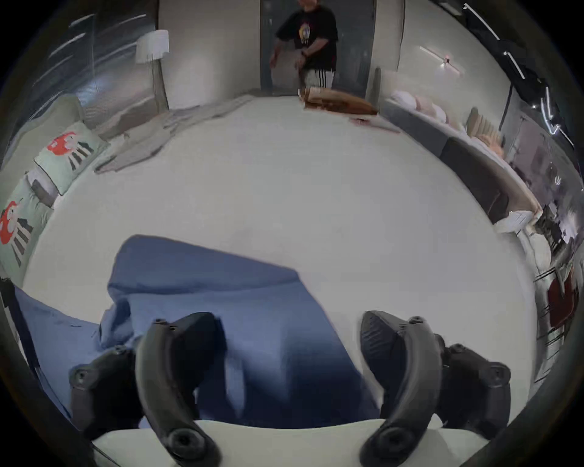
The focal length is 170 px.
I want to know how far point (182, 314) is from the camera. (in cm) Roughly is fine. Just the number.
11
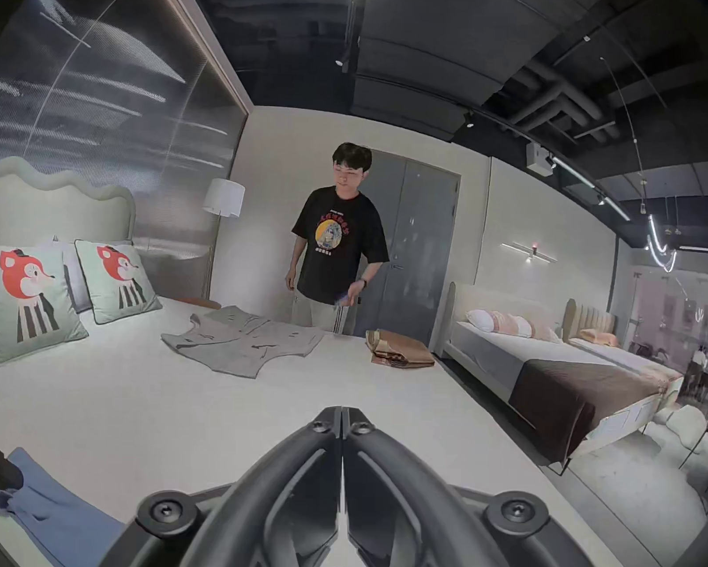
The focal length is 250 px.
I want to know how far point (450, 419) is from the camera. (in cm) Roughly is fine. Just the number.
63
